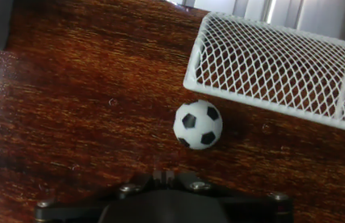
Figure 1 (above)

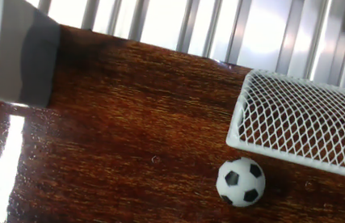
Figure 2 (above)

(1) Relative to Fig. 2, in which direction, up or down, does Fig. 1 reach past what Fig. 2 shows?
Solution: Down
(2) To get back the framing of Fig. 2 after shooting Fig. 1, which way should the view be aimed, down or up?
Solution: Up
